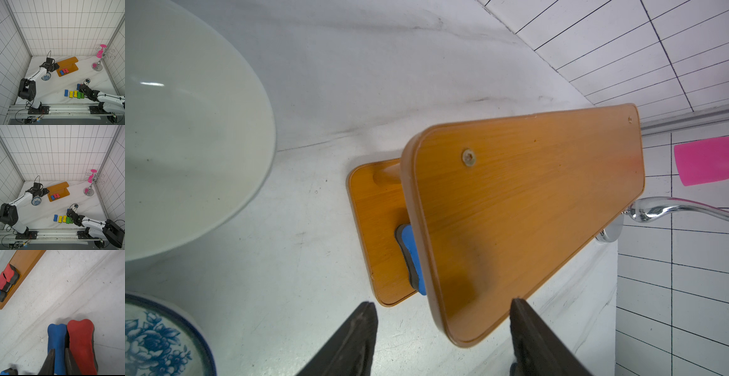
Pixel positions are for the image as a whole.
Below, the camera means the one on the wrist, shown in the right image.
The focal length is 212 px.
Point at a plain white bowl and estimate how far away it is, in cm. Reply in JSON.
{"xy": [190, 130], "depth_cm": 14.3}
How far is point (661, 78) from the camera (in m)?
0.438
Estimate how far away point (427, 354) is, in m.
0.243
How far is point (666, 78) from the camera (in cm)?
43.7
